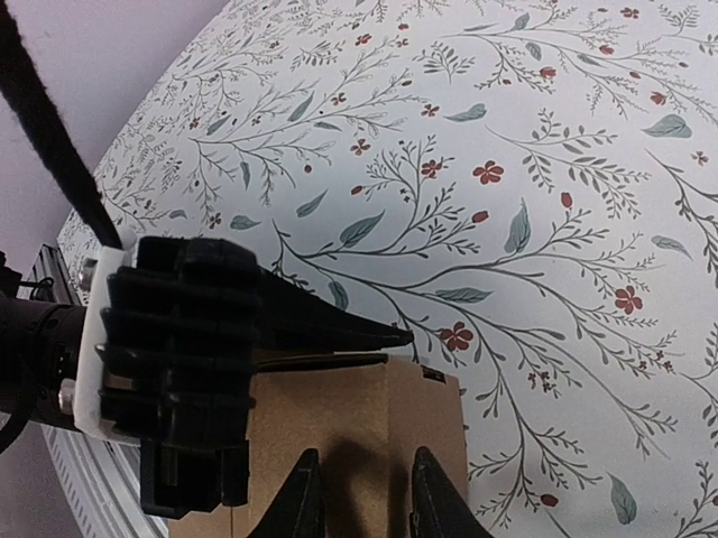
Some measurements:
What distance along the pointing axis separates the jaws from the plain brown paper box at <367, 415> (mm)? Around 8 millimeters
